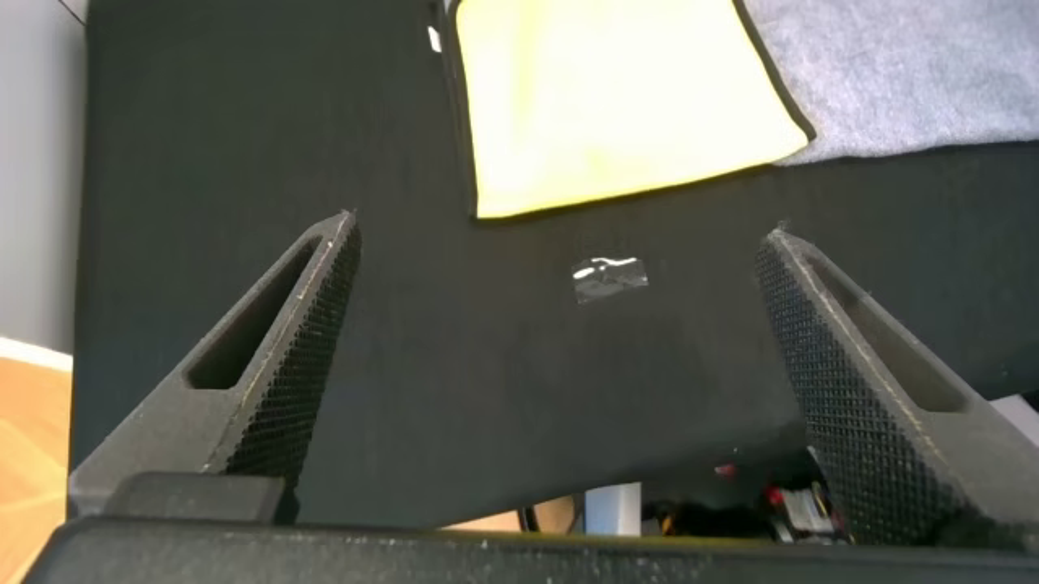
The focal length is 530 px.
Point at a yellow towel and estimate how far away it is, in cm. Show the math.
Position in the image: (625, 104)
Opposite edges: (468, 110), (767, 75)
Size in pixels = sqrt((767 - 468)**2 + (110 - 75)**2) = 301 px
Real size ~ 28.3 cm
Depth = focal length * real size / size in pixels = 530 * 28.3 / 301 = 49.8 cm
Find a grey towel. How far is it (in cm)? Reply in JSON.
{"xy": [911, 73], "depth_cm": 49.6}
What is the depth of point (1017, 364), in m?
0.397
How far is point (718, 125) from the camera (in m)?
0.472
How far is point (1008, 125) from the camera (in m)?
0.474
